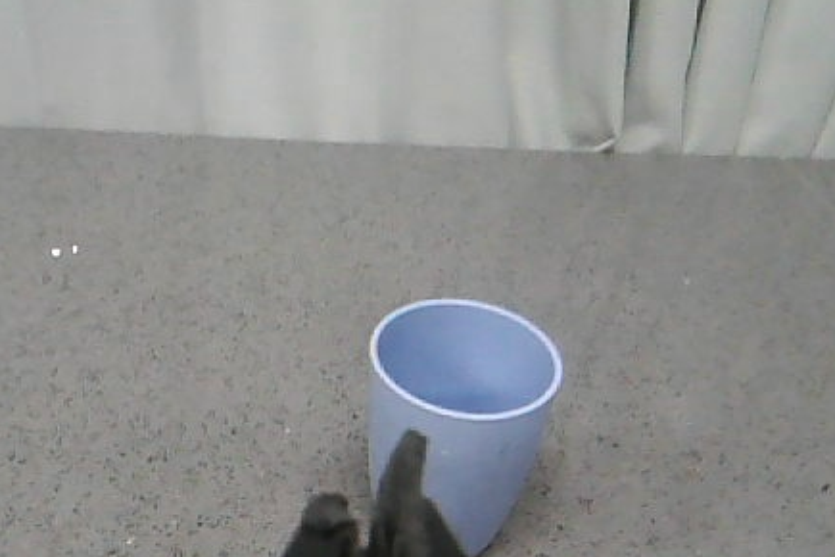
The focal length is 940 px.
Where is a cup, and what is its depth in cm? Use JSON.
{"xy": [467, 373], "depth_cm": 42.9}
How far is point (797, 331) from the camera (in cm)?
60.2
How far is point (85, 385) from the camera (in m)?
0.505
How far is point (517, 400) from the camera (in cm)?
41.4
